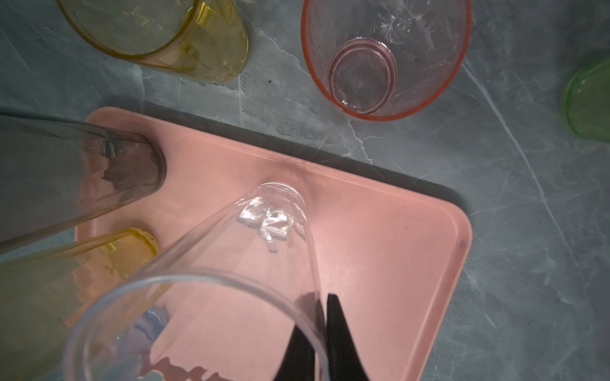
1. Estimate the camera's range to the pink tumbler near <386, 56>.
19 cm
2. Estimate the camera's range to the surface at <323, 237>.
22 cm
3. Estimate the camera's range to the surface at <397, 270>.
22 cm
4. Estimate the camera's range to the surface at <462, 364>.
23 cm
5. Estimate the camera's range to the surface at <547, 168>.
20 cm
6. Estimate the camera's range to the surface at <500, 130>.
20 cm
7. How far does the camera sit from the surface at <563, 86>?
19 cm
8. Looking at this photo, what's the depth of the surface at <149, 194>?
21 cm
